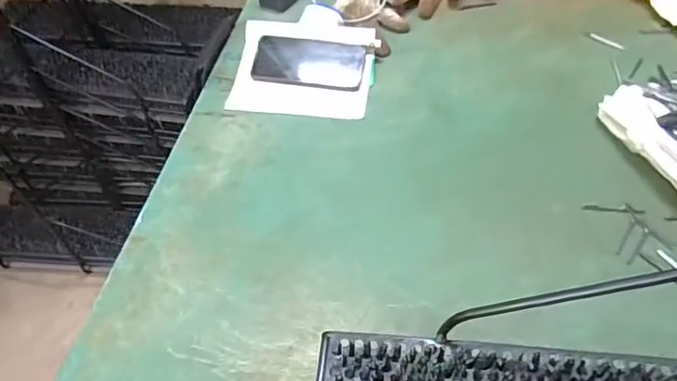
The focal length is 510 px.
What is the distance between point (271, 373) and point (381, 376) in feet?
0.40

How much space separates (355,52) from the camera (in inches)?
30.34

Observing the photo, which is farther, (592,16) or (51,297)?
(51,297)

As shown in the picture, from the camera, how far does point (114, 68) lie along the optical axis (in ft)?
3.57

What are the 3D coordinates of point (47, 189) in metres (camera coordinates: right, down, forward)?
(-0.729, -0.003, 1.287)

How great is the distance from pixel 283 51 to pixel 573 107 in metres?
0.43

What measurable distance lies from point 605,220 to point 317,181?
0.33m

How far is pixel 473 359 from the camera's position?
0.40 meters

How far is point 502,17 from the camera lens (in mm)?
874

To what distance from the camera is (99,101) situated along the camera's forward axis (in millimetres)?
1110

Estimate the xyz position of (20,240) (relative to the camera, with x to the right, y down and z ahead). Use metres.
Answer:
(-0.806, 0.128, 1.303)

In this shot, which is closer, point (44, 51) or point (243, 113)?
point (243, 113)

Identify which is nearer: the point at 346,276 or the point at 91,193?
the point at 346,276

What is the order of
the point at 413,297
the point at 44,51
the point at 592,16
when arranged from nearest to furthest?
the point at 413,297 < the point at 592,16 < the point at 44,51

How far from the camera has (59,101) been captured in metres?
1.12

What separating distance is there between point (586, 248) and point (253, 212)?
37.1cm

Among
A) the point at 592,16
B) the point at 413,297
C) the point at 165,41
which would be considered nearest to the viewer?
the point at 413,297

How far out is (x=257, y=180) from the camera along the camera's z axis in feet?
2.10

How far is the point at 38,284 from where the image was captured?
1.25m

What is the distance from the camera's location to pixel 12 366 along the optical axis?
1123mm

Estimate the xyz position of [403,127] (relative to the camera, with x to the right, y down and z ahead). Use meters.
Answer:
(0.089, -0.086, 0.702)

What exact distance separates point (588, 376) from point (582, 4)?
71.1 centimetres

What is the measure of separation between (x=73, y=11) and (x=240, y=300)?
0.99m
